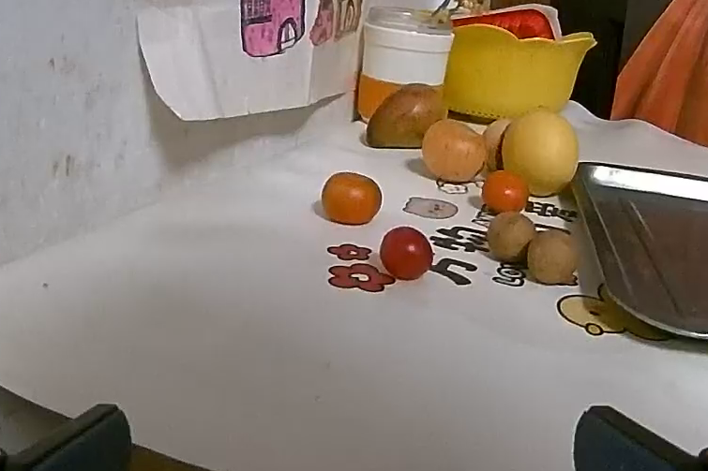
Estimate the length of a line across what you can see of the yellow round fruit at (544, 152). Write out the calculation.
Real size ≈ 5.8 cm
Opposite edges: (513, 121), (571, 179)
Apparent size = √((571 − 513)² + (179 − 121)²) = 82 px
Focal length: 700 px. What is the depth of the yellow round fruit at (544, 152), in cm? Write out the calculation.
Distance from the camera = focal length × real size ÷ apparent size = 700 × 5.8 ÷ 82 = 49.5 cm
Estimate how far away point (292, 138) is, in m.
0.536
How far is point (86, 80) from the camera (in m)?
0.318
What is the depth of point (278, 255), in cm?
33.8
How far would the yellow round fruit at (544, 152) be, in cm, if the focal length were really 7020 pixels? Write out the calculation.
Distance from the camera = focal length × real size ÷ apparent size = 7020 × 5.8 ÷ 82 = 496.5 cm
